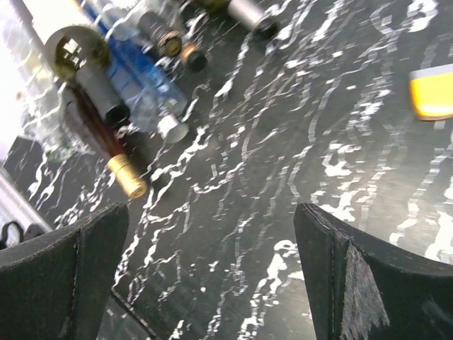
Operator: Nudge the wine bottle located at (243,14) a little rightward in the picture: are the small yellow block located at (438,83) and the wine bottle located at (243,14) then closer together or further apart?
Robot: Closer together
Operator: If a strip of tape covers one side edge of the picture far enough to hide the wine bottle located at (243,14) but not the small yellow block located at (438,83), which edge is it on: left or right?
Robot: Left
